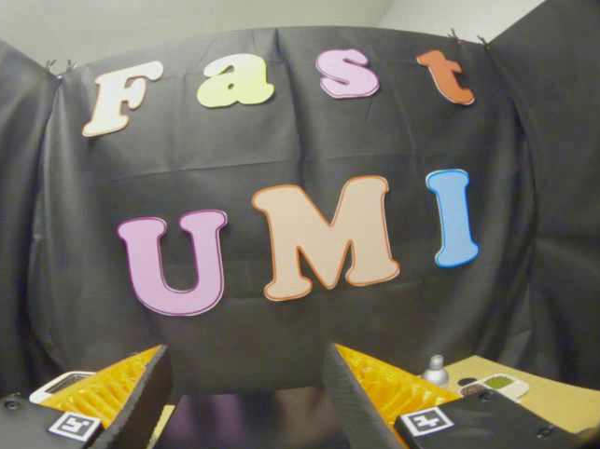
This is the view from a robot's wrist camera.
does point (378, 81) sit further than 2 m away from the lens
Options: Yes | No
Answer: No
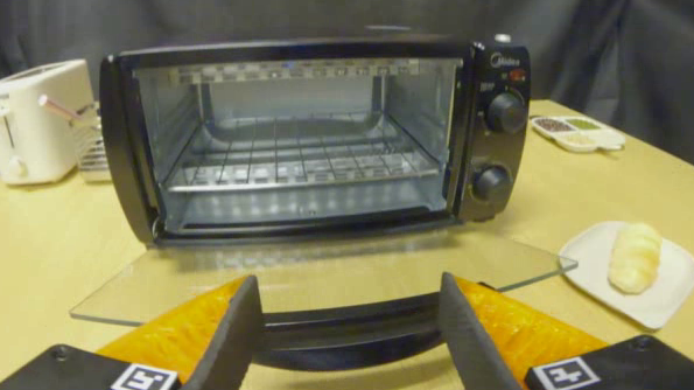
does point (202, 166) sit further than 0.8 m away from the lens
Options: No | Yes
Answer: No
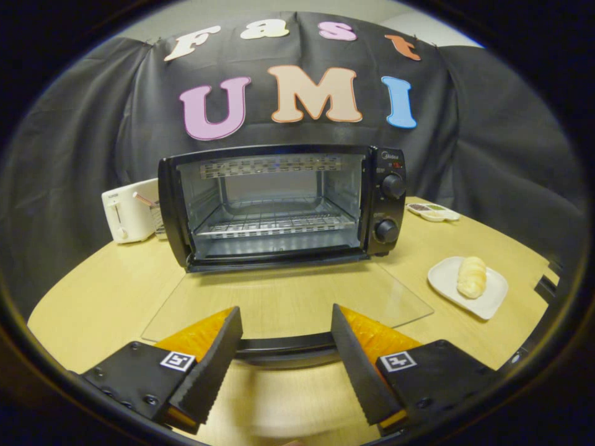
does point (381, 261) sit further than 0.6 m away from the lens
Options: Yes | No
Answer: No
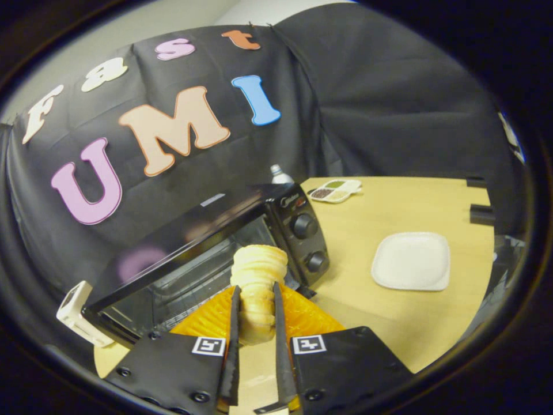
does point (192, 163) sit further than 1 m away from the lens
Options: Yes | No
Answer: No
